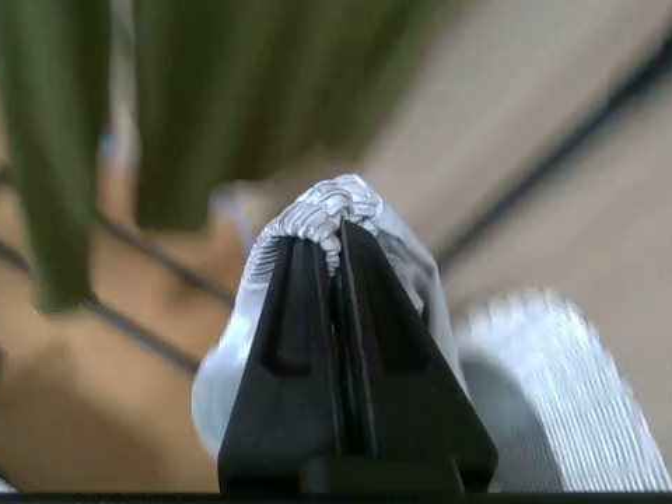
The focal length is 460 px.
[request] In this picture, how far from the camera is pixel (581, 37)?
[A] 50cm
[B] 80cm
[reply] A
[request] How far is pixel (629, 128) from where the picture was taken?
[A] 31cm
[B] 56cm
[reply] B
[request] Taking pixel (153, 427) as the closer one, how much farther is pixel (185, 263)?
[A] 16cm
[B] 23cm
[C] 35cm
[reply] A
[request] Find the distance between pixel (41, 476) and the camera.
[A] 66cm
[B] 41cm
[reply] A
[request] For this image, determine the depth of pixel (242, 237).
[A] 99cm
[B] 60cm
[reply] A
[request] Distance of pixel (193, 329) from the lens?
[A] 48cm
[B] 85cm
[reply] B
